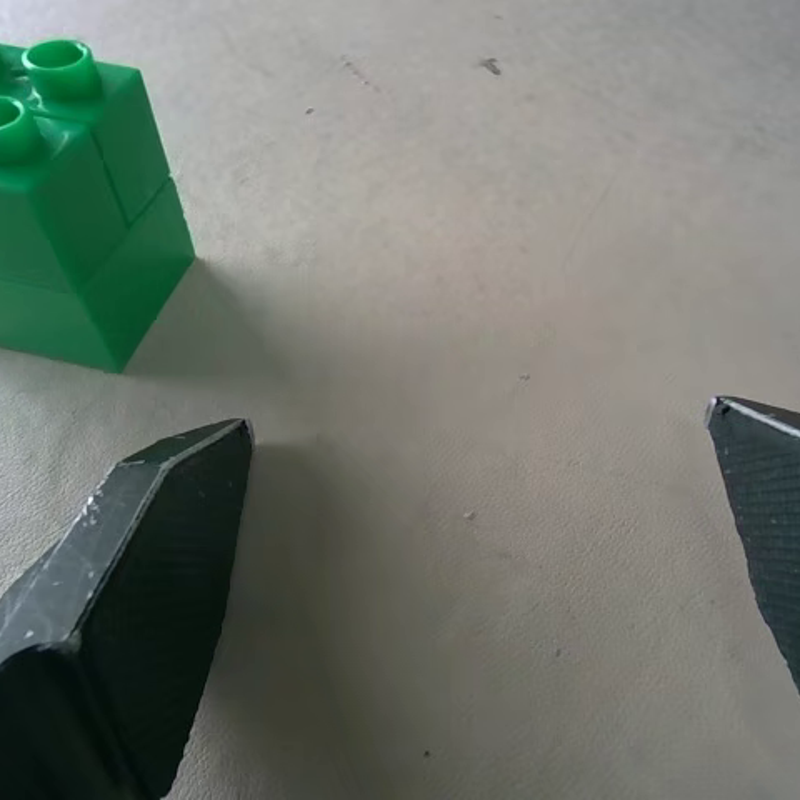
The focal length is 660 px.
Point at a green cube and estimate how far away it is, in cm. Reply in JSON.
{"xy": [25, 190], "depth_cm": 8.5}
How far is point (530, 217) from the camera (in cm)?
14.3
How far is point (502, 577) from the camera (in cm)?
9.6
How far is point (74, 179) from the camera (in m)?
0.09
